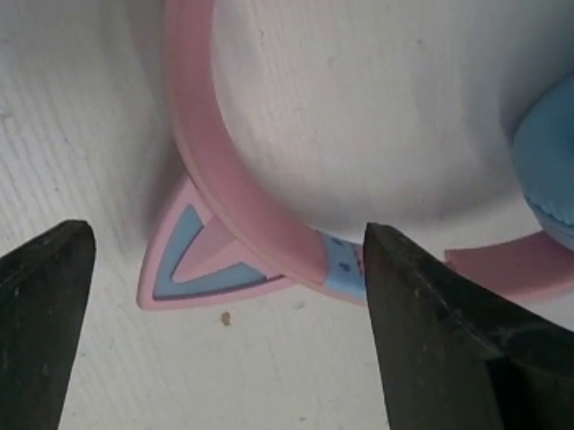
range the cat ear located at 198,255 to pixel 246,232 - 1.8 centimeters.
more distant of the pink cat-eared headband located at 205,43 / the cat ear located at 198,255 - The cat ear.
camera range to pixel 290,228 - 20.8 centimeters.
distant one of pixel 246,232, pixel 404,300 - Pixel 246,232.
camera-to-pixel 309,278 distance - 21.0 centimeters.
pixel 35,319 vs pixel 280,228 nearer - Pixel 35,319.
